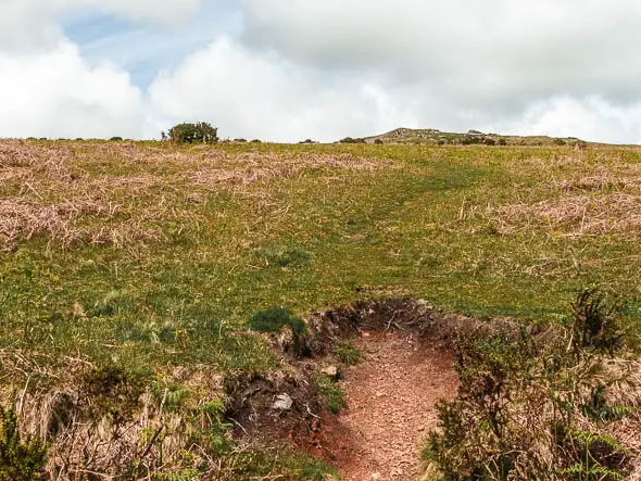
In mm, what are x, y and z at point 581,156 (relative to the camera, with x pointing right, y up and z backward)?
(19178, 6092, -43175)

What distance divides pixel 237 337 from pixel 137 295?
3.66 meters

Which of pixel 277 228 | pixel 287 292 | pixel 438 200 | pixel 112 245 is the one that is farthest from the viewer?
pixel 438 200

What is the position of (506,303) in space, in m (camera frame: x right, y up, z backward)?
(4.72, -1.58, -15.43)

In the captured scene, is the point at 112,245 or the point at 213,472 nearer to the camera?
the point at 213,472

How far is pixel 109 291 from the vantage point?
52.0 feet

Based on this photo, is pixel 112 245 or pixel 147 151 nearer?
pixel 112 245

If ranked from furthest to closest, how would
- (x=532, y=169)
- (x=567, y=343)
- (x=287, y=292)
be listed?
1. (x=532, y=169)
2. (x=287, y=292)
3. (x=567, y=343)

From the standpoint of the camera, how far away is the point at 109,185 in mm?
28167

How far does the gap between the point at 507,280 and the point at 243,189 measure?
15694mm

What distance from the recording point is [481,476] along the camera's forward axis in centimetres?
884

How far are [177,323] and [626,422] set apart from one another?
894 centimetres

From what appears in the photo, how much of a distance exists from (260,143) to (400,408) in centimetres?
4093

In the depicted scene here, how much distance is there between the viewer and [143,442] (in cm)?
889

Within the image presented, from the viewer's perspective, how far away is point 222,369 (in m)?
11.6

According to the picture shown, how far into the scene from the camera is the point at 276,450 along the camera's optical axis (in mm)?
10478

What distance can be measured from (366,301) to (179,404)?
24.4 ft

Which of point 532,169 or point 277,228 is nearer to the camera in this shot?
point 277,228

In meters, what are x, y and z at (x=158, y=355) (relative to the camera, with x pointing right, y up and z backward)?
(-2.94, -2.06, -11.87)

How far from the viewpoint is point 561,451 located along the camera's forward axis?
825 centimetres

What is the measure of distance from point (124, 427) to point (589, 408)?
6697 millimetres

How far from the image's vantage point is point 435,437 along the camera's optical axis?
9645 mm

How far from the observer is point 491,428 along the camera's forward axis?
9.13 m
